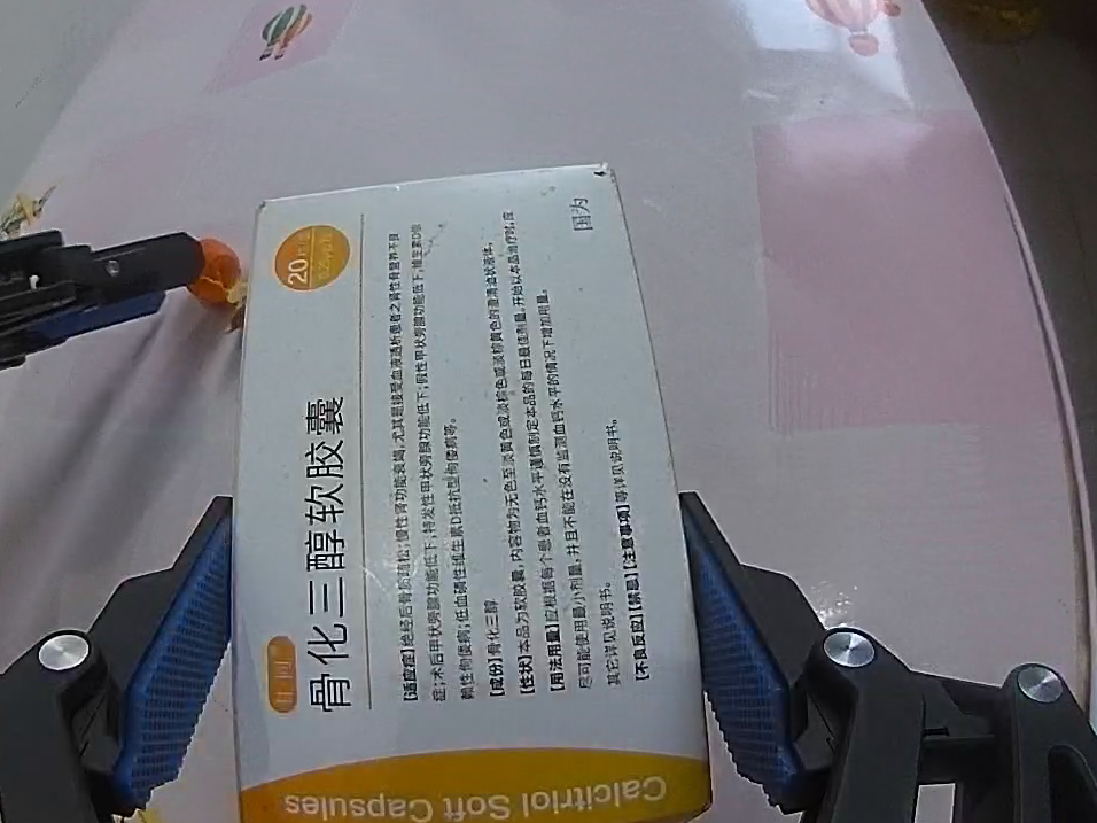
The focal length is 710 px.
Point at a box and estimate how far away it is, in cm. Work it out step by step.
Pixel: (463, 488)
Opposite edges: (235, 536), (679, 493)
Apparent span = sqrt((679 - 235)**2 + (536 - 493)**2) = 446 px
Actual span ~ 6.7 cm
Depth = focal length * actual span / apparent span = 710 * 6.7 / 446 = 10.7 cm
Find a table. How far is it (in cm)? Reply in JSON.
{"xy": [904, 293], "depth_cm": 14.9}
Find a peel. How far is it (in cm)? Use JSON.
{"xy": [218, 284], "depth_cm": 24.9}
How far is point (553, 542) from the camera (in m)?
0.098
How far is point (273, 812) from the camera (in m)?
0.081
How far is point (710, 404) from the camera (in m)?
0.159
